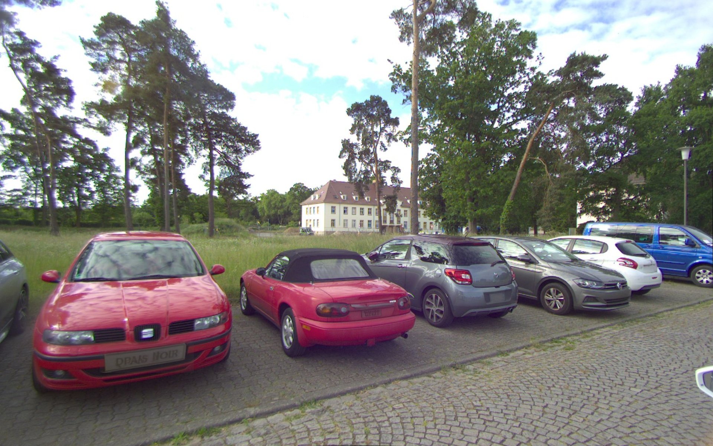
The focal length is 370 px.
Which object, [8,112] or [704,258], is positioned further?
[8,112]

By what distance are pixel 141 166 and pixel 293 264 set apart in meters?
52.8

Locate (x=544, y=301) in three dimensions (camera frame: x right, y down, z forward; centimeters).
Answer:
(374, 146, 736)

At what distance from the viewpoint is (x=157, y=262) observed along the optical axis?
17.7ft

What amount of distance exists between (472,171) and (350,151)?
20.5 meters

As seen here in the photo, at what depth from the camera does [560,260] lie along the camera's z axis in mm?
7370

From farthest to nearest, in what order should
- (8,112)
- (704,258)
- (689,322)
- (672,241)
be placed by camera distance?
(8,112) → (672,241) → (704,258) → (689,322)

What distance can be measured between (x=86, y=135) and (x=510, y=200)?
51.5 meters

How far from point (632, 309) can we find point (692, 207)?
54.2 metres

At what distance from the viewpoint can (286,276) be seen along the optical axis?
4.81m

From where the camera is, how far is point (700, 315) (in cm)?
694

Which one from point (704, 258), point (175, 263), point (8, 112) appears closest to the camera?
point (175, 263)

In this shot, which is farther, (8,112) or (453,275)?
(8,112)

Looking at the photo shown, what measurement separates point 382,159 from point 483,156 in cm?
1683

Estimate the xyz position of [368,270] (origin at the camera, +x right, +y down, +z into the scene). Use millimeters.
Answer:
(138, 615, 5292)

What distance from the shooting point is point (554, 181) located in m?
39.5

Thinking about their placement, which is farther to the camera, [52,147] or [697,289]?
[52,147]

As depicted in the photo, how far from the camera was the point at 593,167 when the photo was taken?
1899 inches

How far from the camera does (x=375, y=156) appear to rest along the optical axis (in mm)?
56606

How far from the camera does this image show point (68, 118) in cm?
4188

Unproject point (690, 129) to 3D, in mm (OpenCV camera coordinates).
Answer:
(53725, -14905, 59222)

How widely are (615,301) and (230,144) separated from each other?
4754 centimetres

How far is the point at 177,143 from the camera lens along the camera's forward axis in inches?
1796
